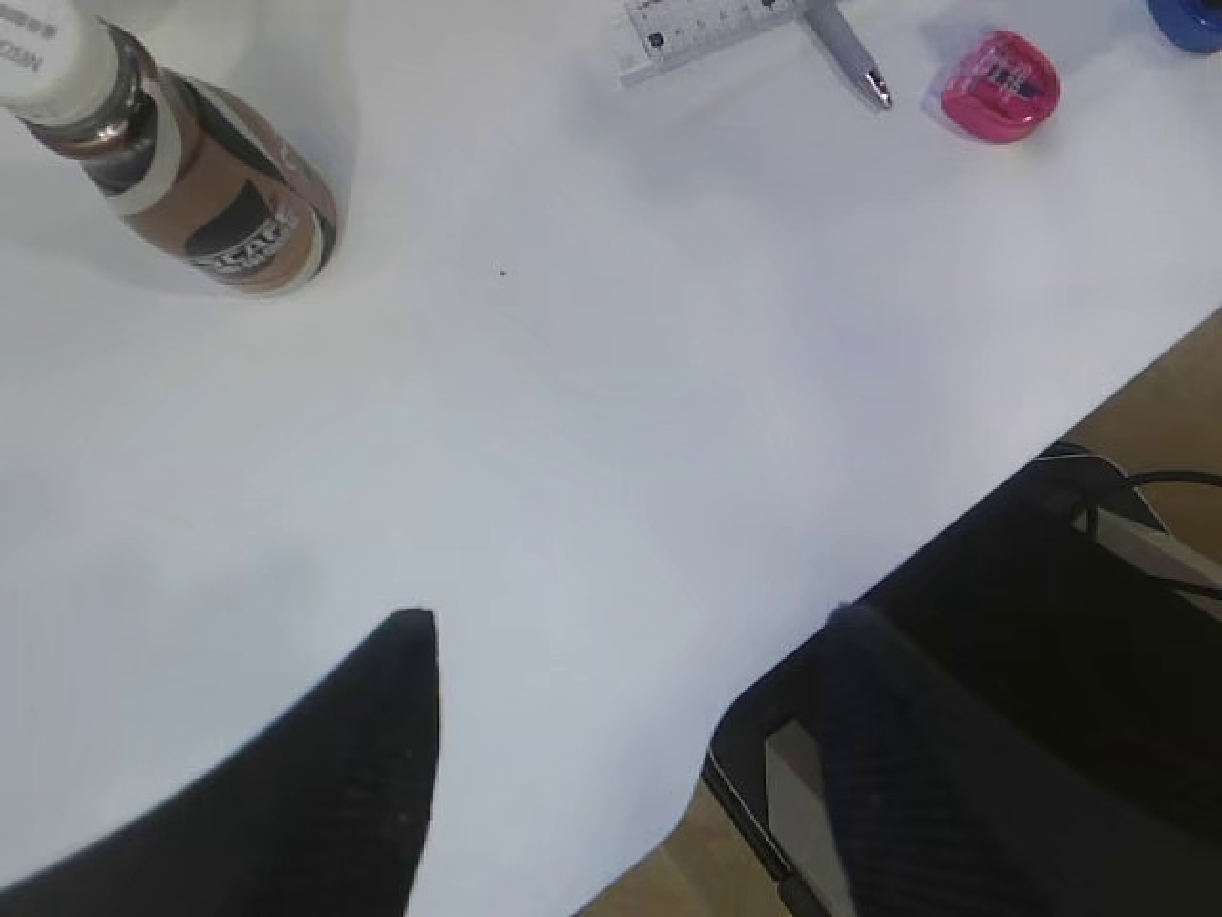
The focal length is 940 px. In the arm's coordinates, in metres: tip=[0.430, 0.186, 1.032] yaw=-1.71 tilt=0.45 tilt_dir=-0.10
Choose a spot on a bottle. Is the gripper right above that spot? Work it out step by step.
Bottle: at (184, 161)
Where the gripper would land: (634, 557)
Gap right in the picture ≈ -0.132 m
Gap up in the picture ≈ 0.122 m
Picture right, in the arm's axes = (cos(yaw), sin(yaw)) = (cos(-1.71), sin(-1.71)) = (-0.139, -0.990)
Picture up, in the arm's axes = (-sin(yaw), cos(yaw)) = (0.990, -0.139)
Move = gap right × picture right + gap up × picture up = -0.132 × (-0.139, -0.990) + 0.122 × (0.990, -0.139) = (0.139, 0.114) m
Goal = tip + move = (0.430, 0.186) + (0.139, 0.114) = (0.569, 0.300) m
Length of the move = √(0.139² + 0.114²) = 0.180 m
Lined up (within 0.02 m)? 0.180 ≥ 0.02, so no
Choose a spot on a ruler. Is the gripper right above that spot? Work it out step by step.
Ruler: at (663, 37)
Where the gripper would land: (634, 557)
Gap right in the picture ≈ 0.012 m
Gap up in the picture ≈ 0.217 m
Picture right, in the arm's axes = (cos(yaw), sin(yaw)) = (cos(-1.71), sin(-1.71)) = (-0.139, -0.990)
Picture up, in the arm's axes = (-sin(yaw), cos(yaw)) = (0.990, -0.139)
Move = gap right × picture right + gap up × picture up = 0.012 × (-0.139, -0.990) + 0.217 × (0.990, -0.139) = (0.213, -0.042) m
Goal = tip + move = (0.430, 0.186) + (0.213, -0.042) = (0.643, 0.144) m
Length of the move = √(0.213² + (-0.042)²) = 0.217 m
Lined up (within 0.02 m)? 0.217 ≥ 0.02, so no
